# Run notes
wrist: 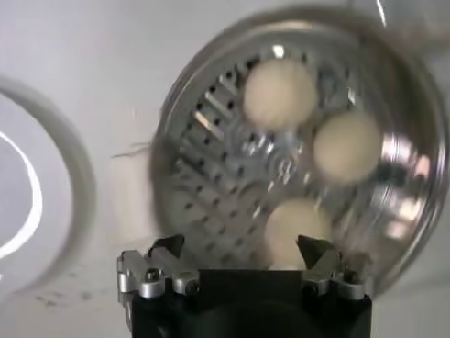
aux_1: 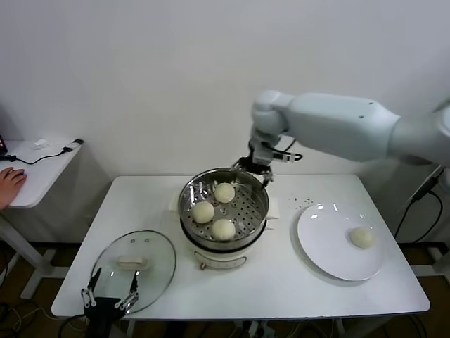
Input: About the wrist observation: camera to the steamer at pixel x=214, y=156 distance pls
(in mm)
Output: 337
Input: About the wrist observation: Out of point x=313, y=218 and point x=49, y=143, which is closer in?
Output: point x=313, y=218
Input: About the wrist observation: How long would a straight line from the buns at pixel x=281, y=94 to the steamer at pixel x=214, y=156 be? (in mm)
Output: 98
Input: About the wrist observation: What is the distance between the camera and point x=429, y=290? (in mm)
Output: 602
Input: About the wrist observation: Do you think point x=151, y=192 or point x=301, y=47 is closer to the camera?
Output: point x=151, y=192
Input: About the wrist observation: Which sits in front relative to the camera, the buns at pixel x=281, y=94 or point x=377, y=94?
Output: buns at pixel x=281, y=94
